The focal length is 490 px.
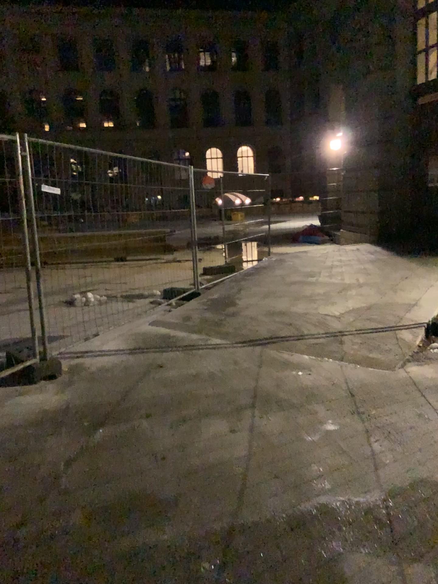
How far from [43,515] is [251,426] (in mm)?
1325

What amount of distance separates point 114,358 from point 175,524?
2.48 meters

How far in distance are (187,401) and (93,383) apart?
862 mm

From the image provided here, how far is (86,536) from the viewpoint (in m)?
2.10

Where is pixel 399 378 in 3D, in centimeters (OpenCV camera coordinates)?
(141, 73, 379)

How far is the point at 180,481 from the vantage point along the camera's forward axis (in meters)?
2.49

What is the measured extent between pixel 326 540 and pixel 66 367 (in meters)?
2.87

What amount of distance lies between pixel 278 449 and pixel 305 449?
0.16m

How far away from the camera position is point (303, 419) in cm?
315

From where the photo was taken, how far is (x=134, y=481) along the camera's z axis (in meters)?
2.50

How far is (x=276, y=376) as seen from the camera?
3973 mm

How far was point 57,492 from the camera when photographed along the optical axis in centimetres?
242

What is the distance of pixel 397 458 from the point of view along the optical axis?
2660mm

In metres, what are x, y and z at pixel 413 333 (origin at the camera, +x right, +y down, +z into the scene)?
(1.96, 0.48, 4.88)

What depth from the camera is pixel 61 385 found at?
12.6 feet

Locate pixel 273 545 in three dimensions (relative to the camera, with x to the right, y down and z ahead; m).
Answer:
(0.23, 1.07, 2.01)

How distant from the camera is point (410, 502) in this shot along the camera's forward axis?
2275mm
